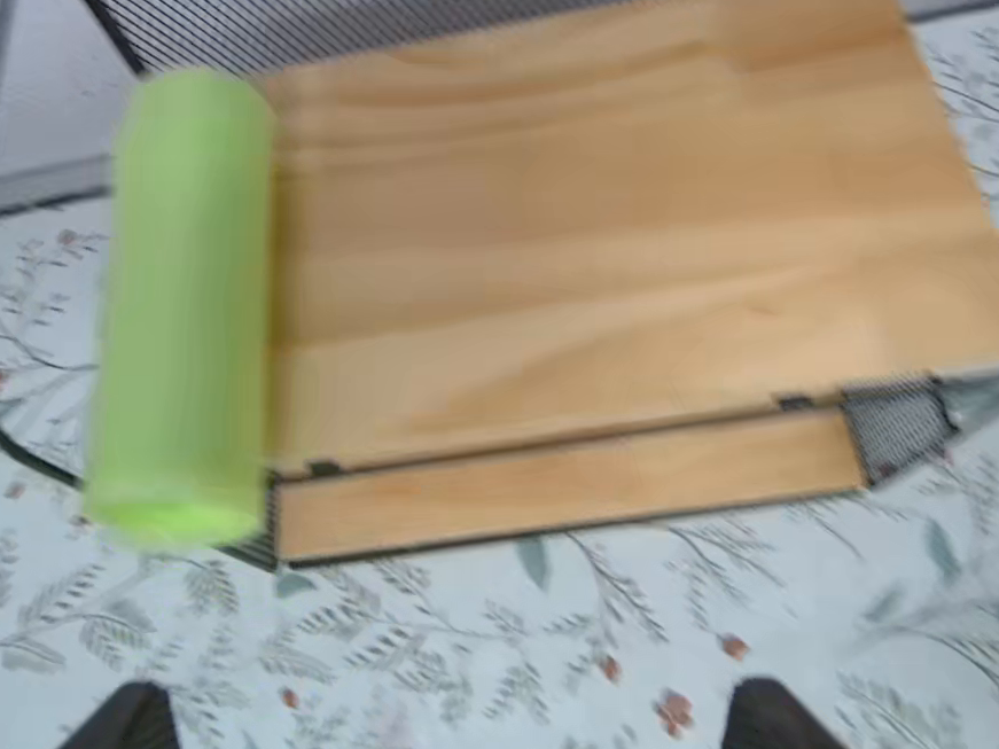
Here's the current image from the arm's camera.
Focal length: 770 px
If only the left half of the picture were blacked out, would the green roll be mostly blacked out too?
(1) no (2) yes
2
To set a sponge in the opposite half of the image from the green roll, should the robot put it in the left or right half?
(1) right (2) left
1
